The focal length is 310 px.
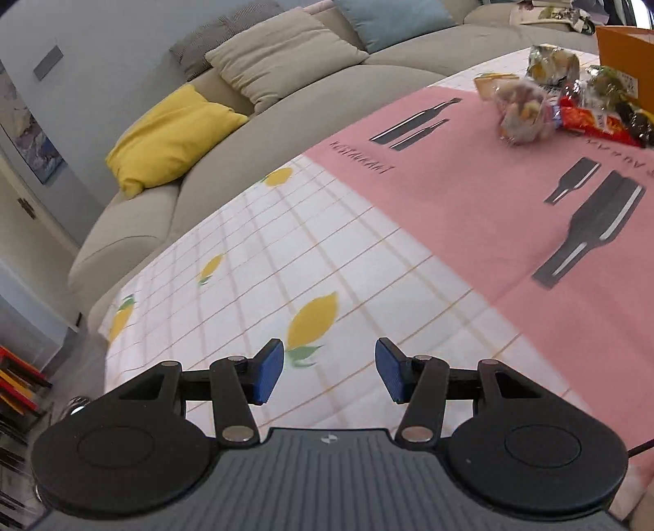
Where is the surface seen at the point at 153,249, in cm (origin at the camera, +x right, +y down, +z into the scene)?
(-38.3, -5.3, 58.8)

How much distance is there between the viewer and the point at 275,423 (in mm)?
201

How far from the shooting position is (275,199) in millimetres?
424

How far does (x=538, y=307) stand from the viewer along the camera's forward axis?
16.6cm

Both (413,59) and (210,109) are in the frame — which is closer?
(413,59)

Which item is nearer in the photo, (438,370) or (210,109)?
(438,370)

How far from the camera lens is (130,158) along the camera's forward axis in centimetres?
77.5

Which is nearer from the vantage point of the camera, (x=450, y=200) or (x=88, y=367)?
(x=450, y=200)

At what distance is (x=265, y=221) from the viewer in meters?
0.394

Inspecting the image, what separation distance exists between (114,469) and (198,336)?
281 mm

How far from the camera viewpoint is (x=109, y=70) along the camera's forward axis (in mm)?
863

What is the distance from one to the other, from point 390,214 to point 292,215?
5.28 inches

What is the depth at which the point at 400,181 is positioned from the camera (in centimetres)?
32.4

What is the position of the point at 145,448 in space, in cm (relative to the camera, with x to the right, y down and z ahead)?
(-3.9, 3.7, 4.8)

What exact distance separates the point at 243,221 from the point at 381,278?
257 millimetres

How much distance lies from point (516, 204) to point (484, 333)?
0.131 metres

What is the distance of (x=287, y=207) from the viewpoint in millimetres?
394

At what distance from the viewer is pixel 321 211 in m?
0.350

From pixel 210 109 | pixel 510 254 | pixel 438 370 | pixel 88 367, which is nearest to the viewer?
pixel 438 370

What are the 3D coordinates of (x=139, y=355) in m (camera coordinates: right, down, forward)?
(-0.246, 0.107, 0.331)

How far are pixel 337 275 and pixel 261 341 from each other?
0.291 feet

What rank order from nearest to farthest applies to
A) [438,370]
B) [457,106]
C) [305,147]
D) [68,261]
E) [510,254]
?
1. [438,370]
2. [510,254]
3. [457,106]
4. [305,147]
5. [68,261]

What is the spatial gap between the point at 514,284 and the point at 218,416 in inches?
7.90
